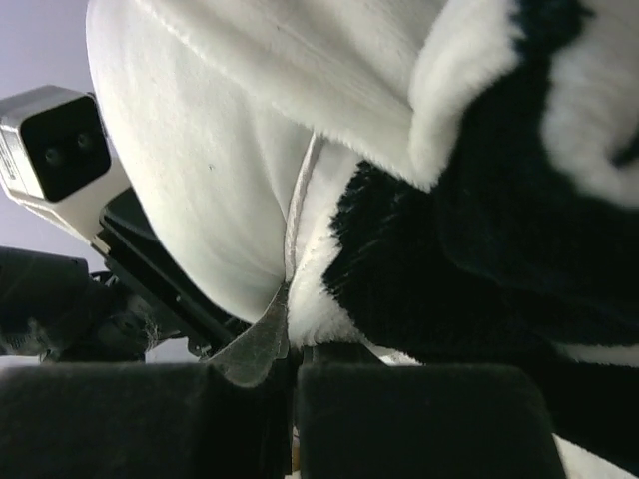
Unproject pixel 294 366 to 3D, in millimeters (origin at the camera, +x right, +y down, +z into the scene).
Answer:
(-6, 25, 78)

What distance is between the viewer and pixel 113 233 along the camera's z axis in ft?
0.583

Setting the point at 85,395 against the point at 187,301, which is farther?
the point at 187,301

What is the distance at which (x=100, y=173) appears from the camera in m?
0.199

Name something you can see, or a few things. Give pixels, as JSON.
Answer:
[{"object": "pillowcase", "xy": [499, 220]}, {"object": "pillow", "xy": [210, 180]}]

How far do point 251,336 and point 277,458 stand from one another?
3.1cm

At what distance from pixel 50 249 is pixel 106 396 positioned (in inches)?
31.74

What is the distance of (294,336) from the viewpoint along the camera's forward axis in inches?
3.65

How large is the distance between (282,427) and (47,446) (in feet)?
0.131

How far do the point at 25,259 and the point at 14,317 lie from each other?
0.031 m

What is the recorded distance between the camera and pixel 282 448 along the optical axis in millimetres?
67

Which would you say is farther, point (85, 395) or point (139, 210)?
point (139, 210)

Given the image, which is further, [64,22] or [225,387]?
[64,22]

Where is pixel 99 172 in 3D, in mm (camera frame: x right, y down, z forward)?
(-114, -36, 198)

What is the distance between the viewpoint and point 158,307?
196mm

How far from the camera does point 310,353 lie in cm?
8.2

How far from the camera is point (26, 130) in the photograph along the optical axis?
0.538ft

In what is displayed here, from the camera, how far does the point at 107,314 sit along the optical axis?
0.239 m
